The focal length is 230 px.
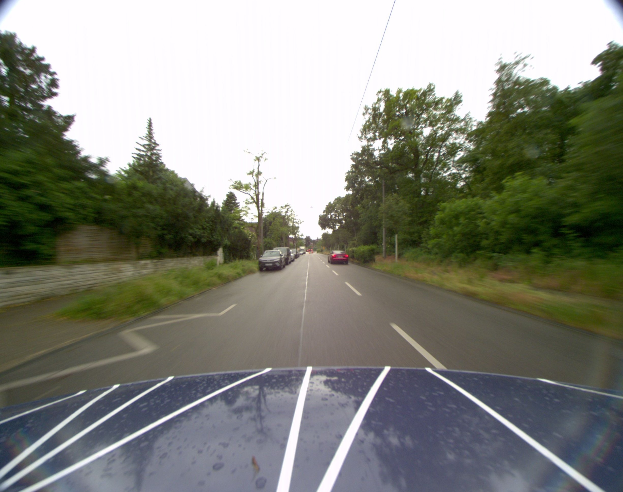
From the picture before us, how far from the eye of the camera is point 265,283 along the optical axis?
11.6 metres

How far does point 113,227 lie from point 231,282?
21.9 ft

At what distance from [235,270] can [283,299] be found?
7.82 m

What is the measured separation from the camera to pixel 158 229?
12.8m

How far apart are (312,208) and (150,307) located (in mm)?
27180

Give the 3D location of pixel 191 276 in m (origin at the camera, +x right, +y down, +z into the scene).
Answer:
(-5.24, 1.31, 9.98)

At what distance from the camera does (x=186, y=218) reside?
42.3 feet

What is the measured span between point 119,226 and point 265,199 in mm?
17967

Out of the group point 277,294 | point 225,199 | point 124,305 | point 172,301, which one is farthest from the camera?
point 225,199

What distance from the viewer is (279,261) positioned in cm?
1810

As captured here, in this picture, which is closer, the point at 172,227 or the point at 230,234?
the point at 172,227

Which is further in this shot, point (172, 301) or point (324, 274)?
point (324, 274)

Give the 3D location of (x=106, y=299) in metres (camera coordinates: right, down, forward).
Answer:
(-5.50, 1.44, 6.11)

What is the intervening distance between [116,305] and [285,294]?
4971 mm

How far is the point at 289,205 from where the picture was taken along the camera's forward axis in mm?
49598

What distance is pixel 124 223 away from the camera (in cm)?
1077

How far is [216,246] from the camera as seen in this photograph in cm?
2025

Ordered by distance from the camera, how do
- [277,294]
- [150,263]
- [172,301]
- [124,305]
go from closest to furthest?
[124,305], [172,301], [277,294], [150,263]

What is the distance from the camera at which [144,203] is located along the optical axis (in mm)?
11932

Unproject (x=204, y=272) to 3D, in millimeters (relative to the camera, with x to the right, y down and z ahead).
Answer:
(-4899, 1214, 10459)

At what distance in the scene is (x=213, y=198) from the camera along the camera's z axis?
63.6 ft

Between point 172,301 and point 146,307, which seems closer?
point 146,307

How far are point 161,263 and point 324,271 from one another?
9992mm
